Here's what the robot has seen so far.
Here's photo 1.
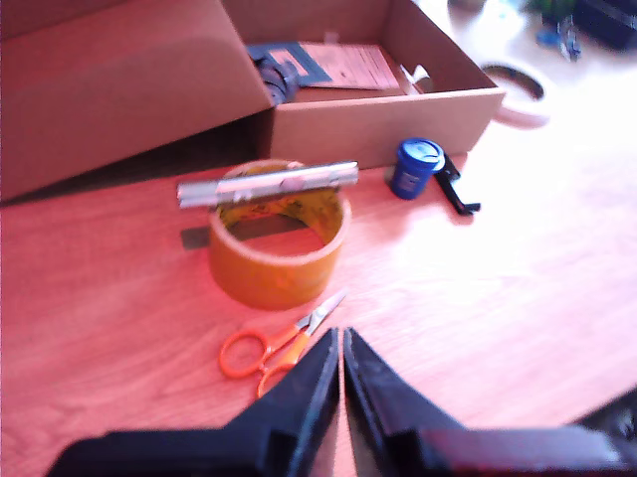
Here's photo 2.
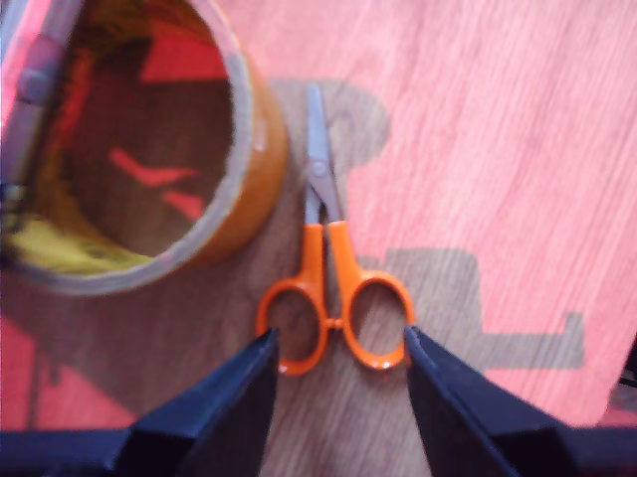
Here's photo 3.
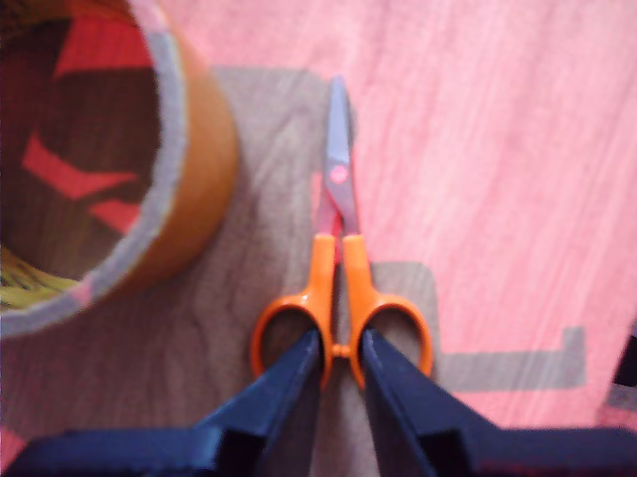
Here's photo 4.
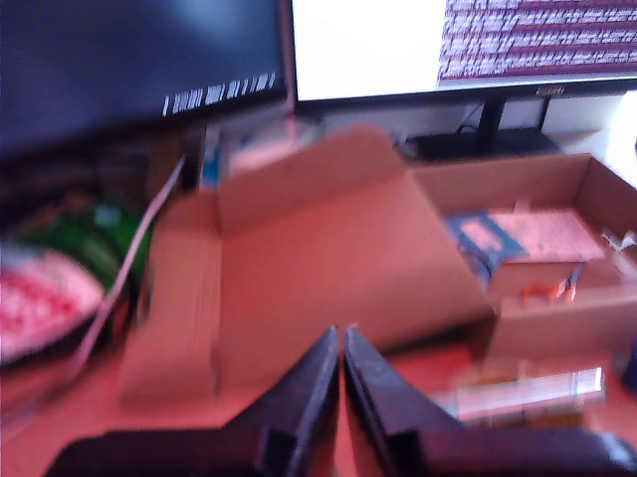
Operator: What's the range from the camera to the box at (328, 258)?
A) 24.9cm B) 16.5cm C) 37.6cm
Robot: C) 37.6cm
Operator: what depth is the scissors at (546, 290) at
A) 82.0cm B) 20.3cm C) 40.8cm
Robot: C) 40.8cm
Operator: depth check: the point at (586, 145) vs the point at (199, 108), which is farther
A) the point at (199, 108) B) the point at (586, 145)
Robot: B) the point at (586, 145)
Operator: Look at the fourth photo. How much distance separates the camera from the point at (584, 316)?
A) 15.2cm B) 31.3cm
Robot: B) 31.3cm
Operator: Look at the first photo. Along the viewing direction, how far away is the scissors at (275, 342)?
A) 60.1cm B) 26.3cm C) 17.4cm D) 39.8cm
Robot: B) 26.3cm
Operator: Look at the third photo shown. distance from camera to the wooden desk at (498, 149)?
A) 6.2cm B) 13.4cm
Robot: B) 13.4cm
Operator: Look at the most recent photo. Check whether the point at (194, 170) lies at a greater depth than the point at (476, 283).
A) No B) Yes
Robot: B) Yes
